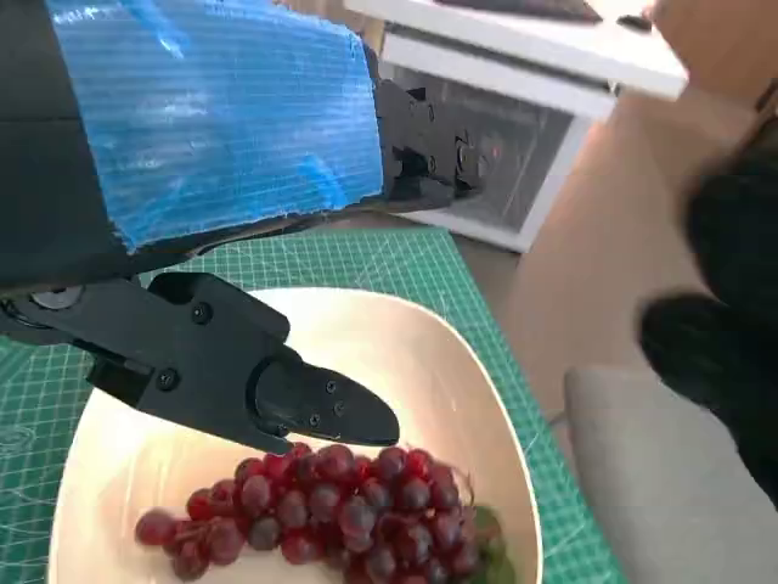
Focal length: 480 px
If the camera had to dodge the plate at x=134, y=461, which way should it dodge, left or right? Answer in JSON.
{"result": "right"}
Reading the photo left to right like a line of English text, do you come to the plate at x=134, y=461 after or before the photo's centre? Answer in JSON.
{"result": "before"}
